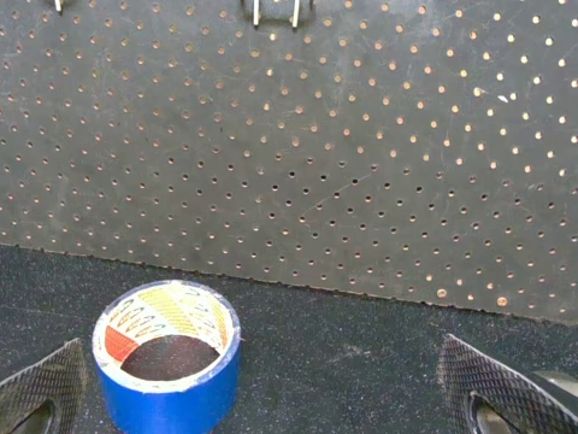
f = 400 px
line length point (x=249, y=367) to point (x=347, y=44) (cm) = 24.1
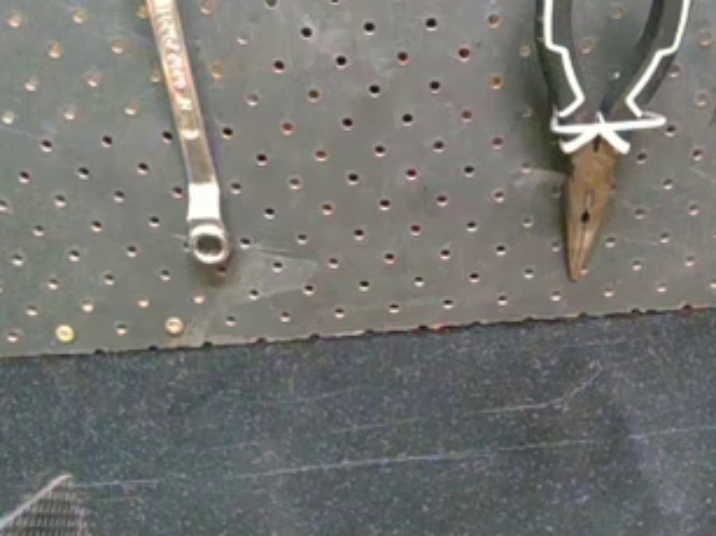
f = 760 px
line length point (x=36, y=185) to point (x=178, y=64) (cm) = 9.3
